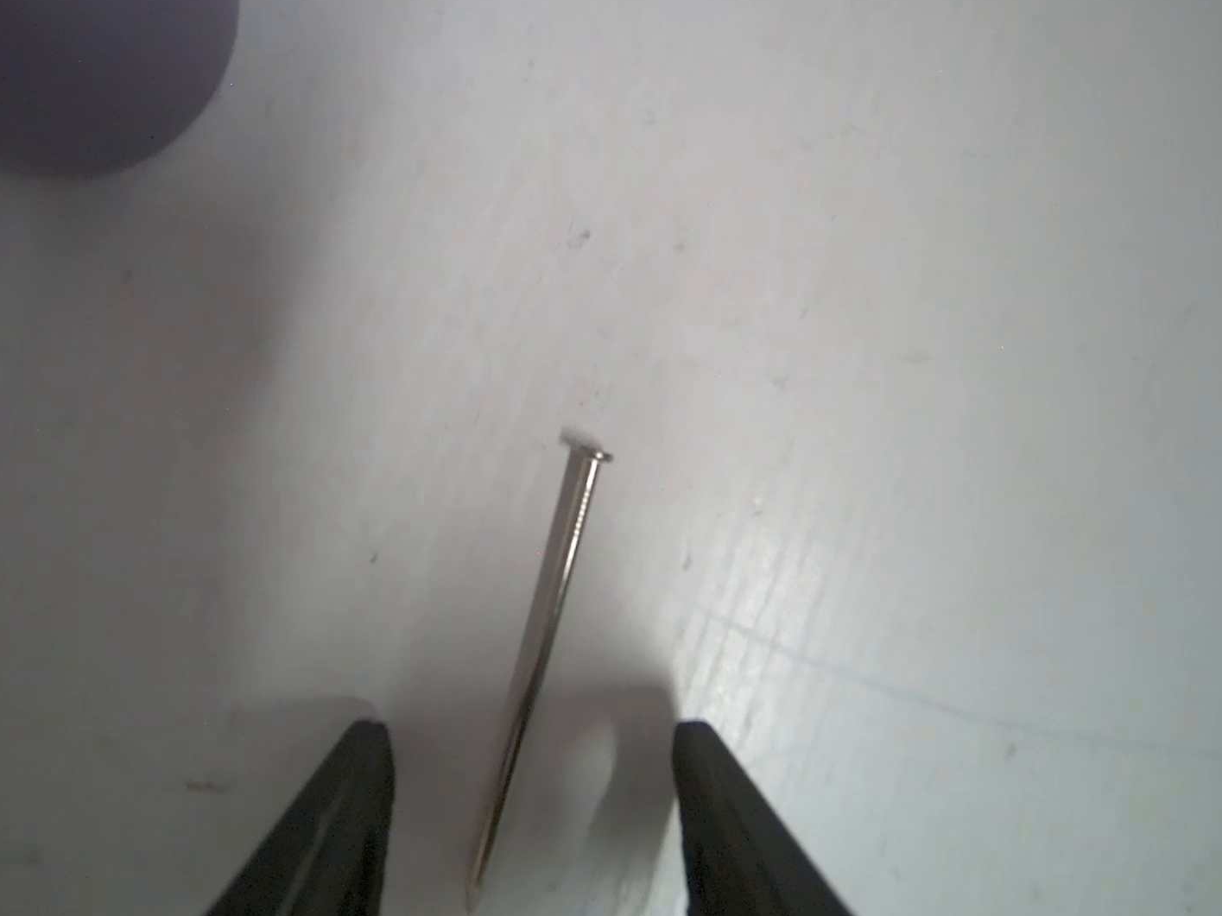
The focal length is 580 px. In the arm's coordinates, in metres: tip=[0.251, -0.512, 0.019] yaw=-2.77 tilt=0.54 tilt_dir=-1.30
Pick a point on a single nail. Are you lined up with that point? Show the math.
Single nail: at (549, 610)
Spot straight below the gripper: (539, 738)
Offset right in the image ~ 0.001 m
Offset up in the image ~ 0.020 m
Image right, in the arm's axes = (cos(yaw), sin(yaw)) = (cos(-2.77), sin(-2.77)) = (-0.932, -0.363)
Image up, in the arm's axes = (-sin(yaw), cos(yaw)) = (0.363, -0.932)
Move = offset right * image right + offset up * image up = 0.001 * (-0.932, -0.363) + 0.020 * (0.363, -0.932) = (0.006, -0.019) m
Goal = tip + move = (0.251, -0.512) + (0.006, -0.019) = (0.257, -0.531) m
Distance to move = sqrt(0.006**2 + (-0.019)**2) = 0.01992 m
Lined up (within 0.02 m)? 0.01992 < 0.02, so yes
